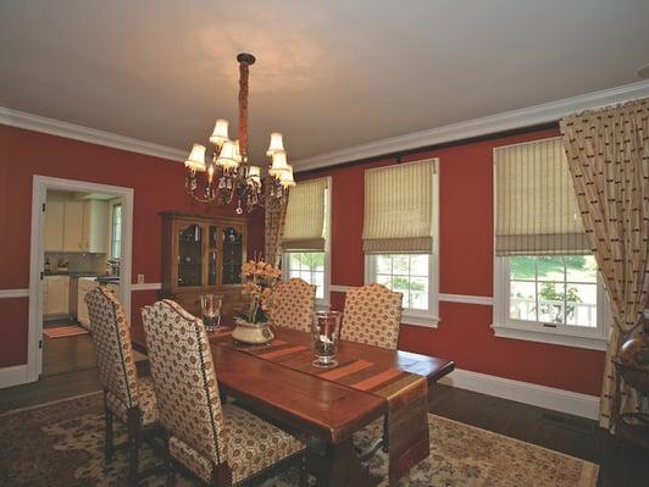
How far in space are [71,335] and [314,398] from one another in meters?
5.74

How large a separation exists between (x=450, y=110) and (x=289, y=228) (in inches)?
109

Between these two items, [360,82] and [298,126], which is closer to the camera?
[360,82]

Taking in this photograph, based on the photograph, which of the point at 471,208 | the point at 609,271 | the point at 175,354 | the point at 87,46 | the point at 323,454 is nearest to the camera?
the point at 175,354

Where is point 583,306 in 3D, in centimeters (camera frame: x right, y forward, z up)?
(222, 307, -54)

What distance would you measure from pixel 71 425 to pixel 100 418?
0.19 meters

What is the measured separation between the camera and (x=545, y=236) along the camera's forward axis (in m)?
3.16

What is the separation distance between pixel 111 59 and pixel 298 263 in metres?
3.37

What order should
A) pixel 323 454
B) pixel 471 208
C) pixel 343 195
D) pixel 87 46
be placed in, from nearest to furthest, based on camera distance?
pixel 323 454 < pixel 87 46 < pixel 471 208 < pixel 343 195

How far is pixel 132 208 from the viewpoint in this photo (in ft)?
14.1

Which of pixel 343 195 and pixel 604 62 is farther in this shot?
pixel 343 195

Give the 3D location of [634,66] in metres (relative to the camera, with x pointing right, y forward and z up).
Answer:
(2.13, 2.46, 1.21)

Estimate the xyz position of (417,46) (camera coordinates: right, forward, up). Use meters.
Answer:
(0.59, 2.28, 1.25)

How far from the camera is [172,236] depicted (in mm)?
4381

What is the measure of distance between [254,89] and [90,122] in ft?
6.50

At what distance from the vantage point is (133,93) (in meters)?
2.98

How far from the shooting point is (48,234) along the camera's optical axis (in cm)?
662

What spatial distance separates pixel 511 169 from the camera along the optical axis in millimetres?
3375

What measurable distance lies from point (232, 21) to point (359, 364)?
2.04 m

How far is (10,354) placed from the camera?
349 cm

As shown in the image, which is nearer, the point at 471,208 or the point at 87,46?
the point at 87,46

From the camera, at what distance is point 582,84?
273 centimetres

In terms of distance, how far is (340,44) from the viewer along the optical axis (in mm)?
2265
